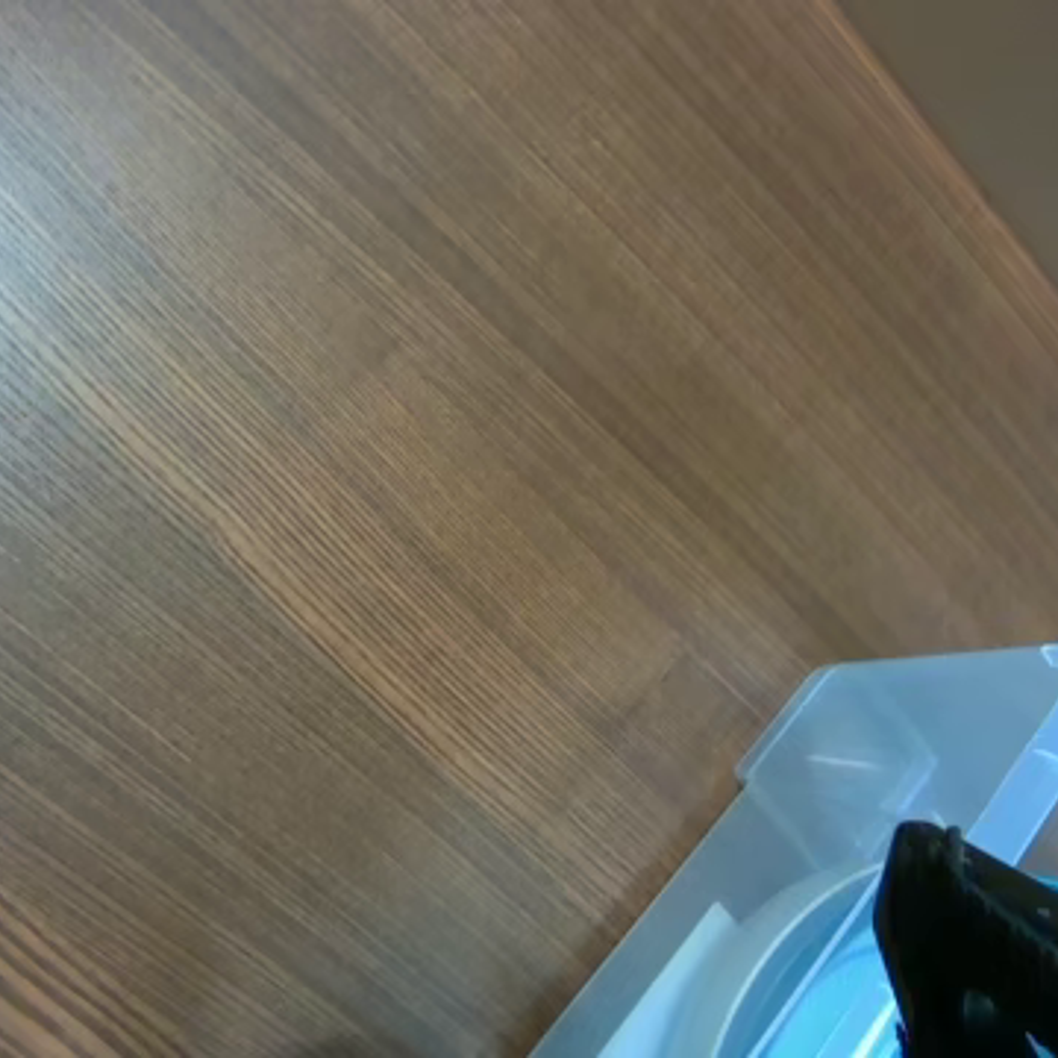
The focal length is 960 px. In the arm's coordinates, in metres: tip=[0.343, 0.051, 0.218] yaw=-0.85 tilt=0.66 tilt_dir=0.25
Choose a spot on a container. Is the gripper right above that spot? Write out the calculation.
Container: pixel (730, 974)
Going straight down, the gripper lands at: (184, 716)
Gap right in the image ≈ 0.186 m
Gap up in the image ≈ -0.089 m
Image right, in the arm's axes = (cos(yaw), sin(yaw)) = (cos(-0.85), sin(-0.85)) = (0.660, -0.751)
Image up, in the arm's axes = (-sin(yaw), cos(yaw)) = (0.751, 0.660)
Move = gap right × image right + gap up × image up = 0.186 × (0.660, -0.751) + (-0.089) × (0.751, 0.660) = (0.056, -0.198) m
Target = tip + move = (0.343, 0.051) + (0.056, -0.198) = (0.399, -0.147) m
Distance to move = √(0.056² + (-0.198)²) = 0.206 m
Lined up (within 0.02 m)? 0.206 ≥ 0.02, so no
